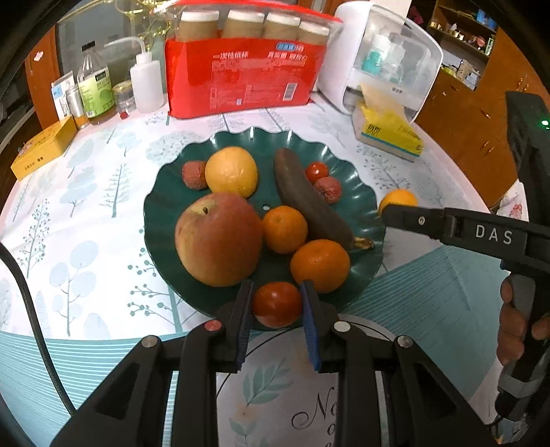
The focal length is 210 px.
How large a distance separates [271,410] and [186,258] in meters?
0.132

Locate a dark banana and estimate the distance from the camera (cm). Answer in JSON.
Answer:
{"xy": [309, 199], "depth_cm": 18.5}

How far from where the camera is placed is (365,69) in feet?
1.181

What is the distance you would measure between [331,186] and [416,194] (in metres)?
0.190

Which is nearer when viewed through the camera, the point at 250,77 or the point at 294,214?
the point at 294,214

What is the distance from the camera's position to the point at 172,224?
0.584 ft

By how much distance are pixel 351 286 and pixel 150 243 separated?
0.169m

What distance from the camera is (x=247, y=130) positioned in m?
0.256

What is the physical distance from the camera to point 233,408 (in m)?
0.117

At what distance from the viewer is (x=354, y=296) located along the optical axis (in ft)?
0.495

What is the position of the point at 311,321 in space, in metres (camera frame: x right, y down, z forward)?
(0.016, 0.038, 0.085)

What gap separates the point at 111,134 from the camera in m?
0.270

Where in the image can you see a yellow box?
[45,148]

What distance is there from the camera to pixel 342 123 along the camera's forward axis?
0.367 meters

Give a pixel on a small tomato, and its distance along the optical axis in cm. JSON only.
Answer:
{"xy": [317, 171], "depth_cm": 23.0}

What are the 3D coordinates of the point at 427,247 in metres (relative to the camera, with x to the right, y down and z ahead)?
(0.206, 0.020, 0.229)

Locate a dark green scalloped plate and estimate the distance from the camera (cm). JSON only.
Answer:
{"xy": [193, 303], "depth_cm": 13.5}

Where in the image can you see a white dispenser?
[382,58]

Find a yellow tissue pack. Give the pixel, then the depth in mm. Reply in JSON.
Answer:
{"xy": [388, 134], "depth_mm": 308}

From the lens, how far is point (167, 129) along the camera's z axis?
11.18 inches

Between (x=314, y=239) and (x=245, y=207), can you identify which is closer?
(x=245, y=207)

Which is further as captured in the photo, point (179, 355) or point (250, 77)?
point (250, 77)

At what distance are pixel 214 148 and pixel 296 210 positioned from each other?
0.457ft
